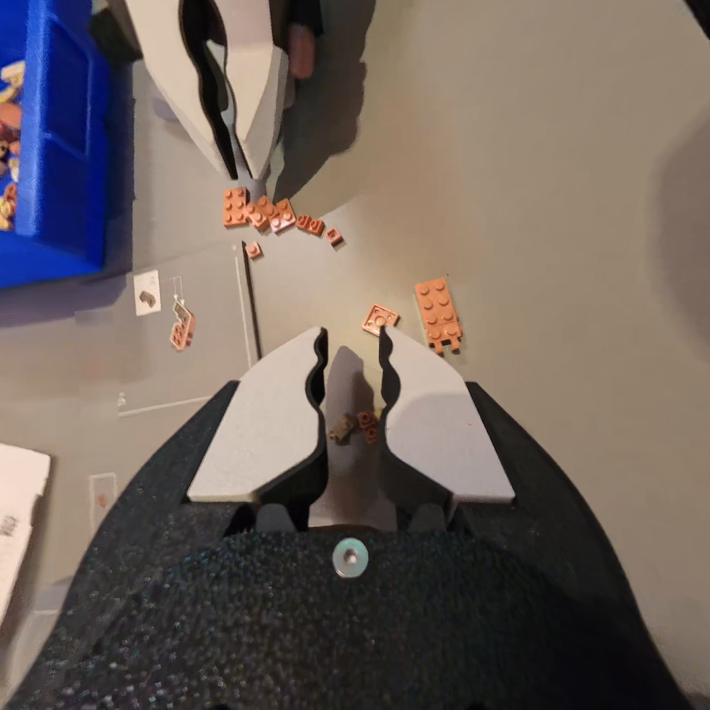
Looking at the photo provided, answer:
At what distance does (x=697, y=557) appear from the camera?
12.9 cm

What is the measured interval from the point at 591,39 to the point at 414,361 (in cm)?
21.2

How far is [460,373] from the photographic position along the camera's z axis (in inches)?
6.16

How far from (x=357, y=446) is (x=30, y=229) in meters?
0.204

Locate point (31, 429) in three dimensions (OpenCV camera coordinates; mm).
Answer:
(-220, 51, 203)

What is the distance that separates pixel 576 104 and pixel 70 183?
28.6 cm

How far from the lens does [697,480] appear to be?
0.434 ft

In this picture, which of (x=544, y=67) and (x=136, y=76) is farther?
(x=136, y=76)

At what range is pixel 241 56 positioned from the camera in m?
0.133

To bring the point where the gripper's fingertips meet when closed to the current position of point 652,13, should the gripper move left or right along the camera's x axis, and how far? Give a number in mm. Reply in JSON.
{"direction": "right", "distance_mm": 157}

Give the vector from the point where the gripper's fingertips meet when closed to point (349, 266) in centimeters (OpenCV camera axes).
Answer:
(-0.2, -4.1, 3.2)

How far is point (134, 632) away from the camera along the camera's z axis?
0.135 ft

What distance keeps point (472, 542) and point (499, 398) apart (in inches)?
4.49

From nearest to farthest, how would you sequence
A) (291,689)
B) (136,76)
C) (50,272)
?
(291,689) < (50,272) < (136,76)

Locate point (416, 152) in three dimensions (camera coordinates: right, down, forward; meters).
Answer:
(0.036, -0.118, 0.174)

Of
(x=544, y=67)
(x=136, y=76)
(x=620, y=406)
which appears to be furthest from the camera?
(x=136, y=76)

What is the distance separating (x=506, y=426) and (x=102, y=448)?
0.232 meters

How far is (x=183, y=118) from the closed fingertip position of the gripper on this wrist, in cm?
13.6

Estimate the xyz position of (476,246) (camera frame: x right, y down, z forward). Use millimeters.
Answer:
(66, -59, 162)

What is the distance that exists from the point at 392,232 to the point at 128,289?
0.178 m

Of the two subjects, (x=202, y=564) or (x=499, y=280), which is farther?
(x=499, y=280)

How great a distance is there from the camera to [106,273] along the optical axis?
20.6cm

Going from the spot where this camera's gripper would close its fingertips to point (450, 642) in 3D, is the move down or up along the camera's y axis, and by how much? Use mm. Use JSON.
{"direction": "down", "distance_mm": 50}

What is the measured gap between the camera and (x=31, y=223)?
0.504 feet

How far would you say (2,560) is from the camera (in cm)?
18.5

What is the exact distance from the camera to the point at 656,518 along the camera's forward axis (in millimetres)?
134

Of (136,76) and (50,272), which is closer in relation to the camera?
(50,272)
